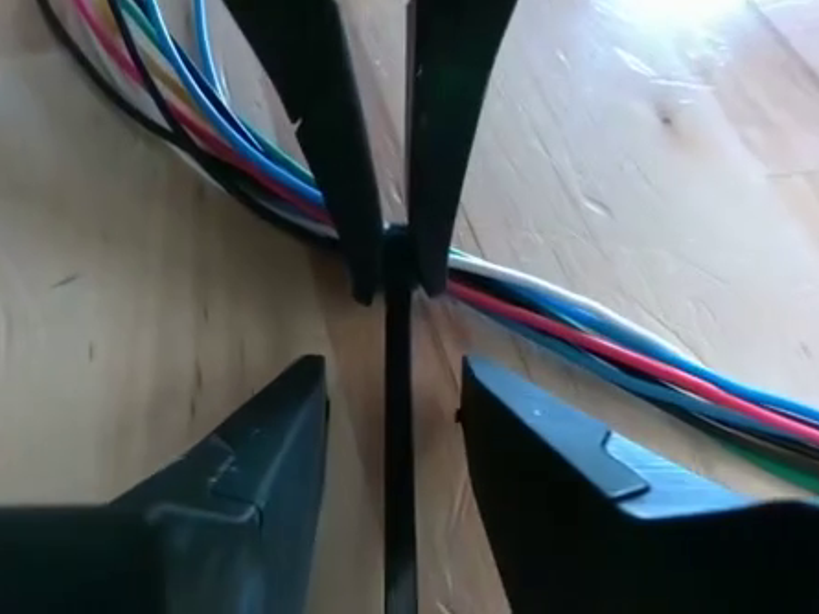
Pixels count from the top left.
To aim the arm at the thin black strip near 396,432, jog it 0.001 metres left and 0.008 metres down.
